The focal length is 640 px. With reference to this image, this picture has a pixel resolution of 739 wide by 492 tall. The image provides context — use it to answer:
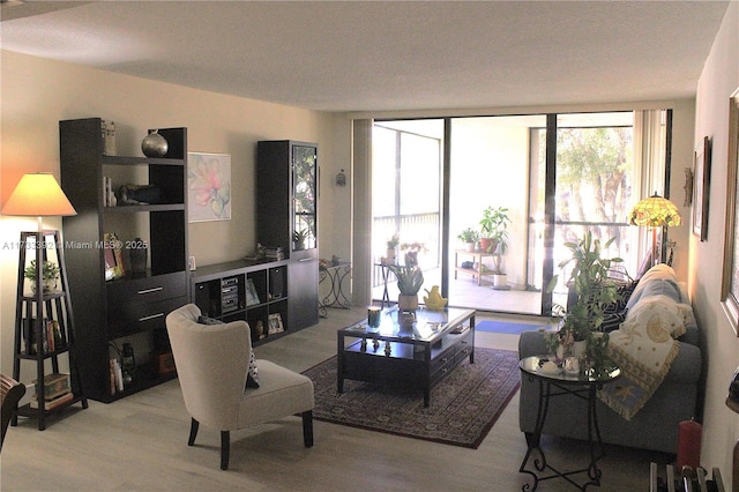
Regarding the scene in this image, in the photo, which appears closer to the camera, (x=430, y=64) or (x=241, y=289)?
(x=430, y=64)

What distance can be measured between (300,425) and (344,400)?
56cm

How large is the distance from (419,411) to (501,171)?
4.71 m

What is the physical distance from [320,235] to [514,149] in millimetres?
2707

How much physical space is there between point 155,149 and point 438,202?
166 inches

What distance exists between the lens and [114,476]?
345cm

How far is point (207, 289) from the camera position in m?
5.72

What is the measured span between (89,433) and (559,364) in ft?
9.52

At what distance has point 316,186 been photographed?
23.2ft

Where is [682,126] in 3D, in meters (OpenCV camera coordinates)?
(3.21, -1.23, 6.55)

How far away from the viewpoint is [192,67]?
4.82 m

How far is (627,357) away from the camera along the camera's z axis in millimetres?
3451

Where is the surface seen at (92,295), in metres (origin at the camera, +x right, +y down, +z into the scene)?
(-1.96, 0.35, 4.52)

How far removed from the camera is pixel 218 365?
3.41m

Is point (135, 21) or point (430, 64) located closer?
point (135, 21)

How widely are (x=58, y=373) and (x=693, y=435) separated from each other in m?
3.92

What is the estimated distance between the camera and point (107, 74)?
496cm

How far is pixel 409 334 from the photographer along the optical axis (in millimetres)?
4688

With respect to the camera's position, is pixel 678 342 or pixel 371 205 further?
pixel 371 205

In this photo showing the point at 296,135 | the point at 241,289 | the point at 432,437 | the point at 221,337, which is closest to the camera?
the point at 221,337

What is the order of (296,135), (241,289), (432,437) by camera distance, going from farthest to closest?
(296,135) → (241,289) → (432,437)

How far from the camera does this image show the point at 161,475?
136 inches

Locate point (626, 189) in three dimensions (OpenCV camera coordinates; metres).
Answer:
(2.82, -0.62, 7.02)
